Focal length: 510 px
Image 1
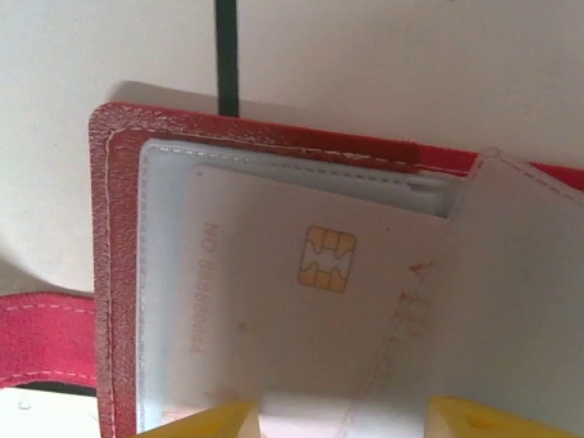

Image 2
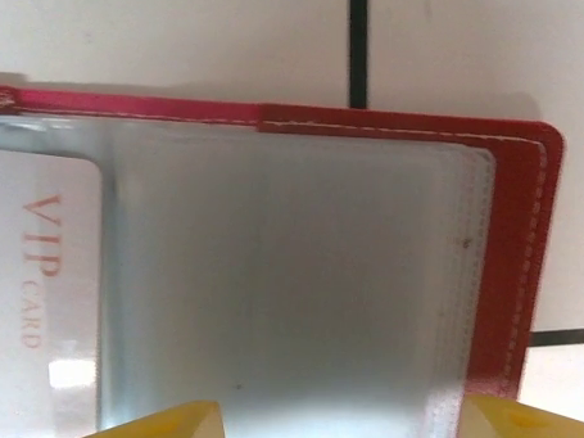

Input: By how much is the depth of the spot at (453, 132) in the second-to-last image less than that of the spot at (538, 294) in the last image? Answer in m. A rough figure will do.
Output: 0.02 m.
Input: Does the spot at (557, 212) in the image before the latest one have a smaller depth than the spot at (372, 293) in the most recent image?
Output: Yes.
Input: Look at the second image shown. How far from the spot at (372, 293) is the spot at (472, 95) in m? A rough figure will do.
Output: About 0.04 m.
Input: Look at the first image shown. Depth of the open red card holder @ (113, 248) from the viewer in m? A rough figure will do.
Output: About 0.10 m.
